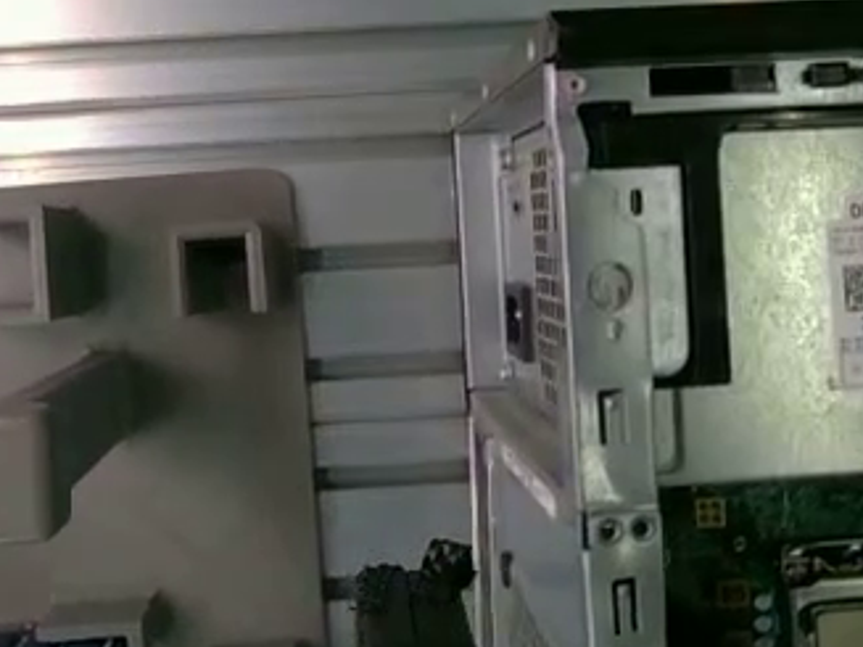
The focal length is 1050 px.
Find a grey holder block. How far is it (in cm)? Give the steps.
Location: (9, 466)
Edge pixels: (7, 400), (63, 523)
Span in the image = sqrt((63 - 7)**2 + (523 - 400)**2) = 135 px
Real span ~ 3.1 cm
Distance from the camera = focal length * real span / span in the image = 1050 * 3.1 / 135 = 24.1 cm
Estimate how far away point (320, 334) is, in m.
0.380
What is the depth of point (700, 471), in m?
0.225
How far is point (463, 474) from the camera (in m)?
0.380
